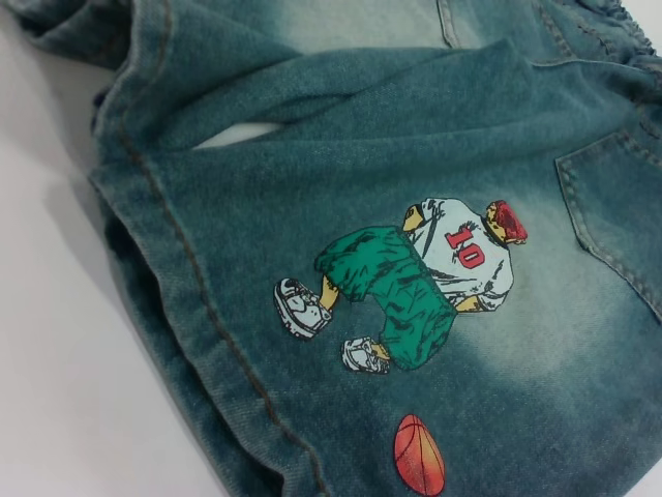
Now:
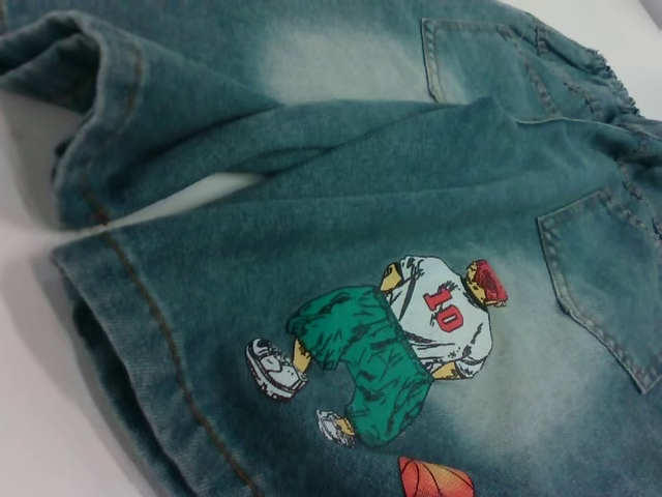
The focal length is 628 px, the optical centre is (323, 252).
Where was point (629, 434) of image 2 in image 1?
[650, 362]
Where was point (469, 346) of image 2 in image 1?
[490, 281]
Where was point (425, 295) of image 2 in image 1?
[447, 234]
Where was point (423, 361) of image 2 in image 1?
[447, 296]
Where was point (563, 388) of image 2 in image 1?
[583, 320]
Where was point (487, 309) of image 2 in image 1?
[508, 246]
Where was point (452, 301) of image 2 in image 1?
[473, 240]
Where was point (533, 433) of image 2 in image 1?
[555, 361]
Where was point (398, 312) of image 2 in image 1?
[421, 250]
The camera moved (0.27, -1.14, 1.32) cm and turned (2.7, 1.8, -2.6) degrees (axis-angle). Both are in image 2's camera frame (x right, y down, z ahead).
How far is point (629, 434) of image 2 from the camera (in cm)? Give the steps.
Match in image 1: (650, 362)
Lens distortion: small
With the camera's turn undone = (650, 362) rotated by (-2.7, -1.8, 2.6) degrees = (622, 405)
Shift in y = 405 - 434 = -29 px
Pixels from centre = 405 - 252 = 153 px
Depth = (focal length × move down - pixels from centre × move ahead) / shift = (628 × (-1.14) - 153 × 1.32) / (-29) = (-715.92 - 201.96) / (-29) = -917.88 / (-29) = 31.7 cm
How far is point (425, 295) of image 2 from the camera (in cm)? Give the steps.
Match in image 1: (447, 234)
Lens distortion: small
With the camera's turn undone = (447, 234) rotated by (-2.7, -1.8, 2.6) degrees = (427, 269)
Shift in y = 269 - 295 = -26 px
Pixels from centre = 269 - 252 = 17 px
Depth = (focal length × move down - pixels from centre × move ahead) / shift = (628 × (-1.14) - 17 × 1.32) / (-26) = (-715.92 - 22.44) / (-26) = -738.36 / (-26) = 28.4 cm
